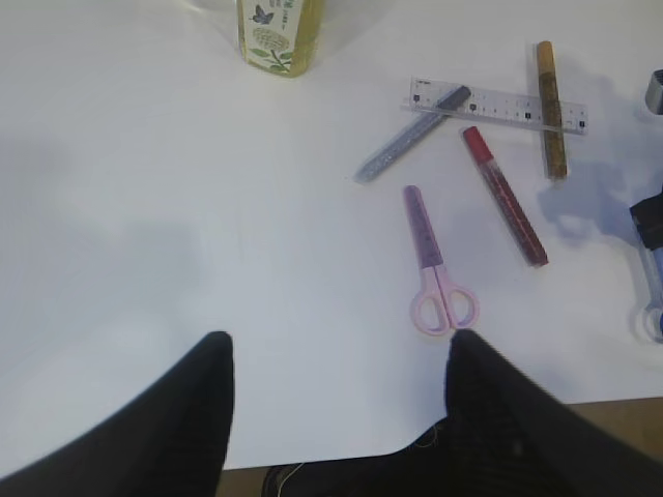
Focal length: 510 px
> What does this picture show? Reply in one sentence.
A white table seen from above holds stationery, including pens, a clear ruler and pink-handled scissors, with a bottle at the top and dark gripper fingers at the bottom.
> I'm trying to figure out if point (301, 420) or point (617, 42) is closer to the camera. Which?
point (301, 420)
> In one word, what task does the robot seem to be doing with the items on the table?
Tidying
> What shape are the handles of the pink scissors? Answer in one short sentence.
They are rounded loops.
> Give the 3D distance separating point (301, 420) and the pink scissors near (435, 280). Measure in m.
0.148
